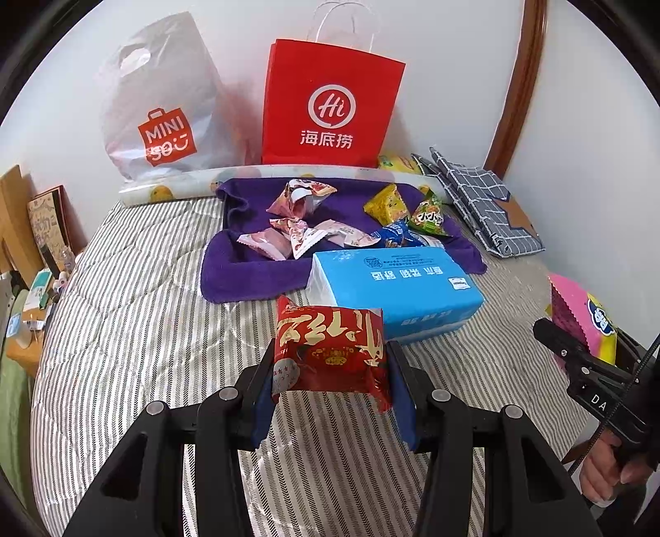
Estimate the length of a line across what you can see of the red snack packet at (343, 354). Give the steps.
True span: about 4.5 cm
Edge pixels: (275, 348), (385, 358)
Span in pixels = sqrt((385 - 275)^2 + (358 - 348)^2) = 110 px
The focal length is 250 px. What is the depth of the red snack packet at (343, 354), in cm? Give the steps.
Distance = focal length * true span / span in pixels = 250 * 4.5 / 110 = 10.2 cm
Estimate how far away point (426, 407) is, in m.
0.071
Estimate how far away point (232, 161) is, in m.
0.378
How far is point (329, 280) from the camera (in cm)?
20.1
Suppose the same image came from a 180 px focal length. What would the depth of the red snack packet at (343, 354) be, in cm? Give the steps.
Distance = focal length * true span / span in pixels = 180 * 4.5 / 110 = 7.4 cm
